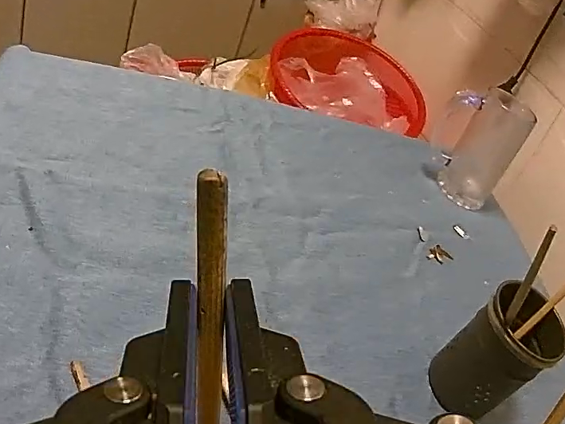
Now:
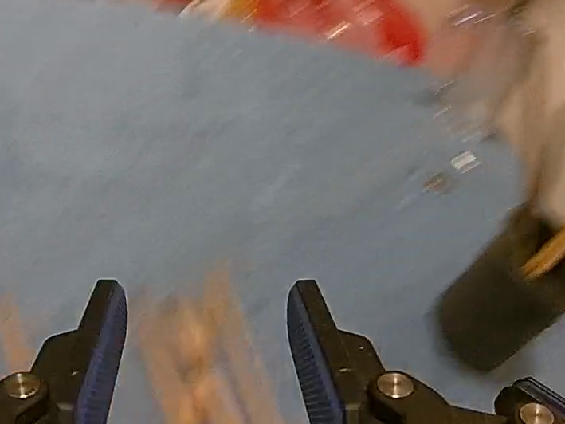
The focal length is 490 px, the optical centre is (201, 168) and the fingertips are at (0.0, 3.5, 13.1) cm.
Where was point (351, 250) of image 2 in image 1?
[364, 318]
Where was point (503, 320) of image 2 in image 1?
[490, 375]
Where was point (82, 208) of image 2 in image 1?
[136, 278]
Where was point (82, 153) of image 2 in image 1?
[131, 225]
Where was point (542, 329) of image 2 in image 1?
[525, 382]
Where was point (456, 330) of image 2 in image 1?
[449, 384]
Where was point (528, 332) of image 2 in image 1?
[512, 386]
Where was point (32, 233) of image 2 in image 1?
[92, 302]
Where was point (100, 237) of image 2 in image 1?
[154, 305]
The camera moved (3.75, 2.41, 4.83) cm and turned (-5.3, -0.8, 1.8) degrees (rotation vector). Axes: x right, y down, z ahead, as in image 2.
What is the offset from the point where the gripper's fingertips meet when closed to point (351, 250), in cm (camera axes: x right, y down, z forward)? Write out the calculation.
Match in image 1: (364, 318)
Lens distortion: too large to triangulate
Depth by eye ≈ 34.7 cm
Right of the camera ≈ 11.1 cm
Down from the camera ≈ 6.1 cm
From the fingertips = (right, down, depth) - fingertips = (11.1, 6.1, 34.7) - (0.0, 3.5, 13.1) = (11.1, 2.6, 21.6) cm
Is that point where the fingertips would close? no
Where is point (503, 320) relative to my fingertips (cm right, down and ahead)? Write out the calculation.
Match in image 1: (490, 375)
Lens distortion: too large to triangulate
Depth by eye ≈ 25.4 cm
Right of the camera ≈ 18.9 cm
Down from the camera ≈ 9.6 cm
From the fingertips = (right, down, depth) - fingertips = (18.9, 9.6, 25.4) - (0.0, 3.5, 13.1) = (18.9, 6.1, 12.3) cm
Is that point where the fingertips would close? no
